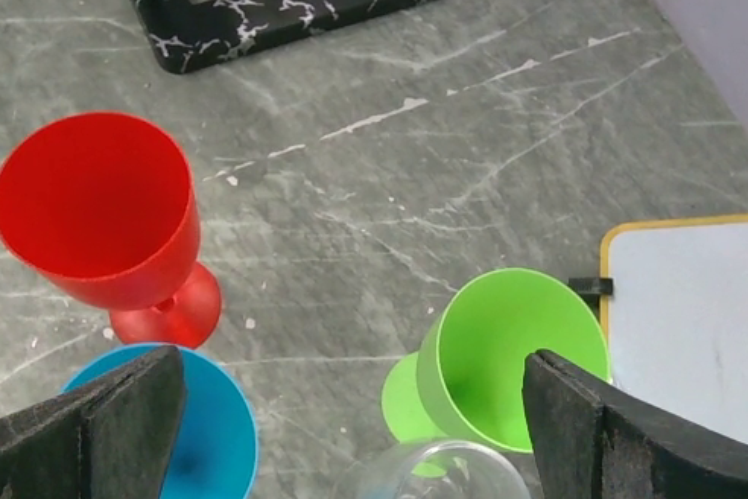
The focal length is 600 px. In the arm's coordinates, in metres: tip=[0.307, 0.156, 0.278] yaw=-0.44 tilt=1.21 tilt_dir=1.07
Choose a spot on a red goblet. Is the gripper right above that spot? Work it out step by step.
Red goblet: at (93, 204)
Where the gripper would land: (309, 438)
Gap right in the picture ≈ -0.122 m
Gap up in the picture ≈ 0.107 m
Picture right, in the arm's axes = (cos(yaw), sin(yaw)) = (cos(-0.44), sin(-0.44)) = (0.905, -0.426)
Picture up, in the arm's axes = (-sin(yaw), cos(yaw)) = (0.426, 0.905)
Move = gap right * picture right + gap up * picture up = -0.122 * (0.905, -0.426) + 0.107 * (0.426, 0.905) = (-0.065, 0.149) m
Target = tip + move = (0.307, 0.156) + (-0.065, 0.149) = (0.242, 0.305) m
Distance to move = sqrt((-0.065)^2 + 0.149^2) = 0.163 m
Lined up (within 0.02 m)? 0.163 >= 0.02, so no
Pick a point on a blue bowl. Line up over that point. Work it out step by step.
Blue bowl: at (210, 475)
Where the gripper would land: (309, 438)
Gap right in the picture ≈ -0.054 m
Gap up in the picture ≈ -0.026 m
Picture right, in the arm's axes = (cos(yaw), sin(yaw)) = (cos(-0.44), sin(-0.44)) = (0.905, -0.426)
Picture up, in the arm's axes = (-sin(yaw), cos(yaw)) = (0.426, 0.905)
Move = gap right * picture right + gap up * picture up = -0.054 * (0.905, -0.426) + (-0.026) * (0.426, 0.905) = (-0.060, -0.001) m
Target = tip + move = (0.307, 0.156) + (-0.060, -0.001) = (0.247, 0.155) m
Distance to move = sqrt((-0.060)^2 + (-0.001)^2) = 0.060 m
Lined up already (within 0.02 m)? 0.060 >= 0.02, so no
